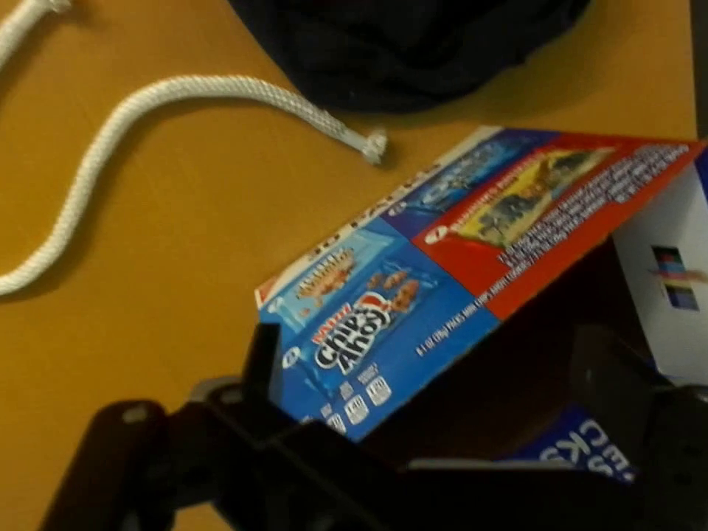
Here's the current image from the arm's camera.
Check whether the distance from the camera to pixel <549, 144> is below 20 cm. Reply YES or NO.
NO
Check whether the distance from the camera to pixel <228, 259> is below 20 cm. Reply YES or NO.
NO
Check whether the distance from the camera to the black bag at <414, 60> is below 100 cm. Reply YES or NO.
YES
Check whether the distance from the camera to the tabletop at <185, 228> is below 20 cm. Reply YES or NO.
NO
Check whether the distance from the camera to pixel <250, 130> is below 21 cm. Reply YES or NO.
NO
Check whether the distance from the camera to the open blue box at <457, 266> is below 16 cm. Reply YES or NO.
NO
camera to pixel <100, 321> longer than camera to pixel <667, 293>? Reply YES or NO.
YES
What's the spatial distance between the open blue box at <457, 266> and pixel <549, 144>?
11.5 cm
